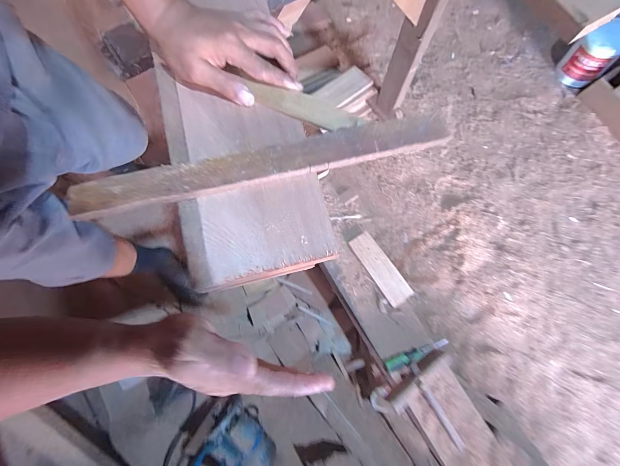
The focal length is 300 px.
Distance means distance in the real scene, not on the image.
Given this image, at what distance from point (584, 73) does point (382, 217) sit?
100.0cm

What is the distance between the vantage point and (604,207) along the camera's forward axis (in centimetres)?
116.3

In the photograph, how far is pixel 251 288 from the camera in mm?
1048

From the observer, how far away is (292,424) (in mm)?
917

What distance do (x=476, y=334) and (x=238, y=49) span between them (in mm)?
1133

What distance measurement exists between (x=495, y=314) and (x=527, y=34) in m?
1.228

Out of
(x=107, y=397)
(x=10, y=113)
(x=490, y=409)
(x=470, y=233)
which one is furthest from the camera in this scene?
(x=470, y=233)

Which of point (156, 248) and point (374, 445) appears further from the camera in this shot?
point (156, 248)

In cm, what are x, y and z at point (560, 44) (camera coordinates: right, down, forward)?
(103.1, -77.4, 122.7)

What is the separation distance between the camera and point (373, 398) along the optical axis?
82.3 cm

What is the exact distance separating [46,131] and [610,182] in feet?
5.733

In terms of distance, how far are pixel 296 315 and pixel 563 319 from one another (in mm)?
961

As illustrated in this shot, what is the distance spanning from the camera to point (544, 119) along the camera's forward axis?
125.7cm

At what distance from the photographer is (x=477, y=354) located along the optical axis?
1.027 m

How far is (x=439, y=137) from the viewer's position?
13.42 inches

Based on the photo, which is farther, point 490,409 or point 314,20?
point 314,20

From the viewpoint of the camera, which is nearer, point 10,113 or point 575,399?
point 10,113

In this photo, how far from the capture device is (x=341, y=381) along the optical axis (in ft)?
3.025

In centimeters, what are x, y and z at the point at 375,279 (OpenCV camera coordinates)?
(17.8, 12.6, 81.5)

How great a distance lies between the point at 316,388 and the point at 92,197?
0.287 metres

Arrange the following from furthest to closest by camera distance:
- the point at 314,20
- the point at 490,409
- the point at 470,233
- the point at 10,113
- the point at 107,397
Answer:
1. the point at 314,20
2. the point at 470,233
3. the point at 107,397
4. the point at 490,409
5. the point at 10,113

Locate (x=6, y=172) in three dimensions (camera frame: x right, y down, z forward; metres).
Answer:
(-0.433, -0.087, 0.427)

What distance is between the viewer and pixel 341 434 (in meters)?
0.843
